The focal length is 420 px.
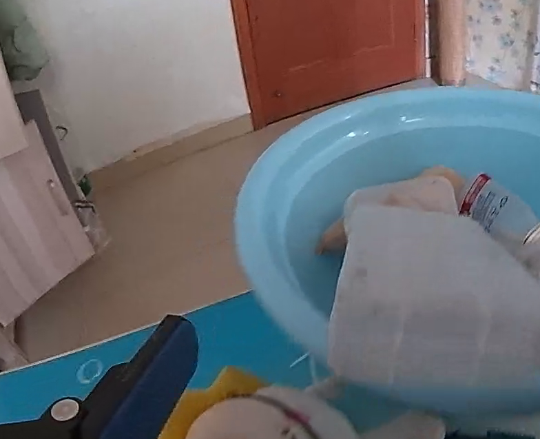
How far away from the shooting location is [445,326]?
0.348ft

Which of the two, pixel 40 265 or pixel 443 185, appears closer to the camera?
pixel 443 185

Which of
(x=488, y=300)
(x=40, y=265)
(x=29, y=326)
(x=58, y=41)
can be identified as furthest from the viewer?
(x=58, y=41)

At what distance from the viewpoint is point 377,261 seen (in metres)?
0.130

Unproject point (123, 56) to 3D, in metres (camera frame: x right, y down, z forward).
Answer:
(-0.544, -0.555, 1.363)

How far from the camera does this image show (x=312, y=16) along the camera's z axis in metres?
1.538

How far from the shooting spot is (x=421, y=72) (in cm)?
186.7

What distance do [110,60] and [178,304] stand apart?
87.8 cm

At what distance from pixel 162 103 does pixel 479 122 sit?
140.8 cm

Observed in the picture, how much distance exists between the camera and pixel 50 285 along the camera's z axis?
3.328ft

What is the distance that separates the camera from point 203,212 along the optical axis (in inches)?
52.81

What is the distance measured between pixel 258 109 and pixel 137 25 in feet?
1.983

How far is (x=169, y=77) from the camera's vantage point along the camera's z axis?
58.13 inches

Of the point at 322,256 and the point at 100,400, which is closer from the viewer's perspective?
the point at 100,400

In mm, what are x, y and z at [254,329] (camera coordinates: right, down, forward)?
(-12, 71, 268)

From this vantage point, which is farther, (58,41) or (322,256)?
(58,41)

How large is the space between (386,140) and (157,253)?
1.047 meters

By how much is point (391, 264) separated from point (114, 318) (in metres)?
1.071

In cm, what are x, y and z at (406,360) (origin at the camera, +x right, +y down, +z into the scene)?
(3.7, 4.1, 11.1)

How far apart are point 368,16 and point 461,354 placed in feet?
5.882

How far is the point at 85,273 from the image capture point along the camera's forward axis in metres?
1.216

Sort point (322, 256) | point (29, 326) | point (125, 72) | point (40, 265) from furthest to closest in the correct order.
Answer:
1. point (125, 72)
2. point (29, 326)
3. point (40, 265)
4. point (322, 256)

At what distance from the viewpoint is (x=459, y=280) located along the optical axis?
0.371 feet
